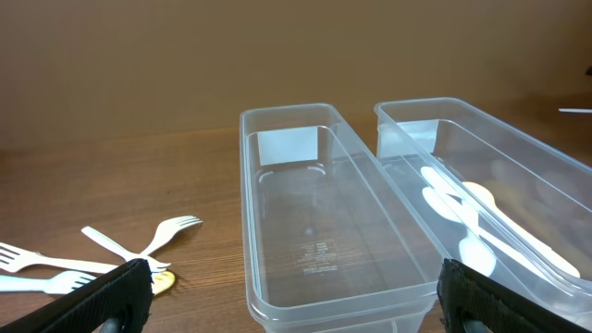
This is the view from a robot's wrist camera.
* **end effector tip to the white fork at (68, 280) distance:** 30.4 centimetres
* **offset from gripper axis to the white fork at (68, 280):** 22.1 centimetres left, then 15.4 centimetres down
